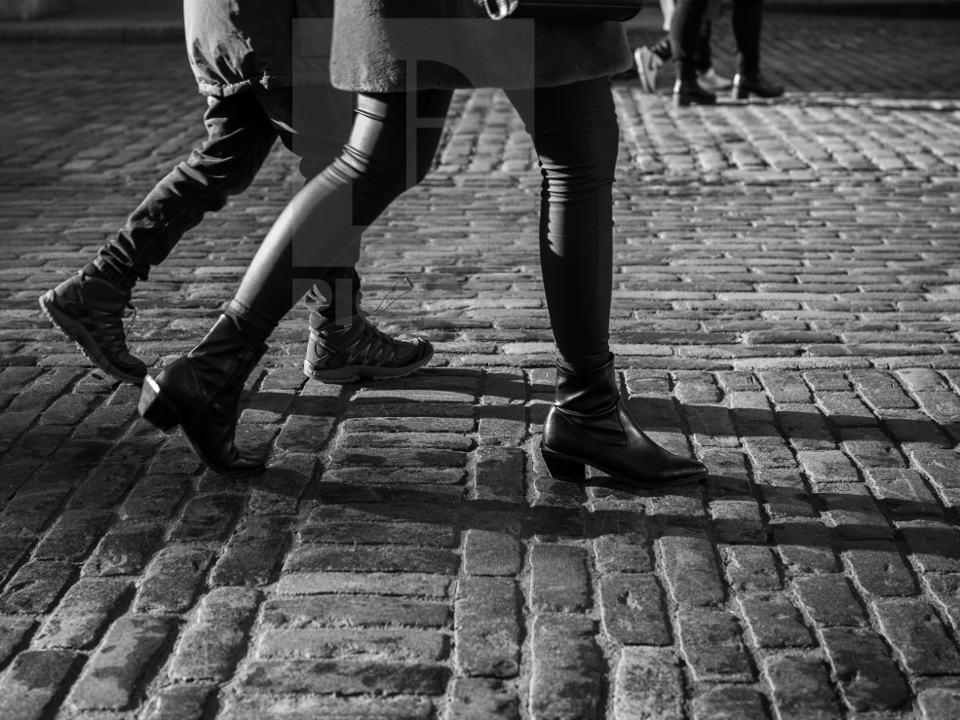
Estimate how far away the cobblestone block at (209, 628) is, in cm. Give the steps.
Opposite edges: (241, 586), (195, 681)
Physical size ≈ 16.5 cm
Size in the image = sqrt((241 - 195)^2 + (681 - 586)^2) = 106 px
Focal length ≈ 1640 px
Depth = focal length * physical size / size in the image = 1640 * 16.5 / 106 = 255.3 cm
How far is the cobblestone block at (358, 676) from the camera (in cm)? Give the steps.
Opposite edges: (244, 679), (447, 678)
Physical size ≈ 30.1 cm
Size in the image = sqrt((447 - 244)^2 + (679 - 678)^2) = 203 px
Depth = focal length * physical size / size in the image = 1640 * 30.1 / 203 = 243.2 cm
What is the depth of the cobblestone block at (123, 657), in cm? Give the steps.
Opposite edges: (152, 616), (92, 710)
Physical size ≈ 16.8 cm
Size in the image = sqrt((152 - 92)^2 + (710 - 616)^2) = 112 px
Depth = focal length * physical size / size in the image = 1640 * 16.8 / 112 = 246.0 cm
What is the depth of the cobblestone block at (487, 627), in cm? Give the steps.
Opposite edges: (487, 577), (487, 676)
Physical size ≈ 15.6 cm
Size in the image = 676 - 577 = 99 px
Depth = focal length * physical size / size in the image = 1640 * 15.6 / 99 = 258.4 cm
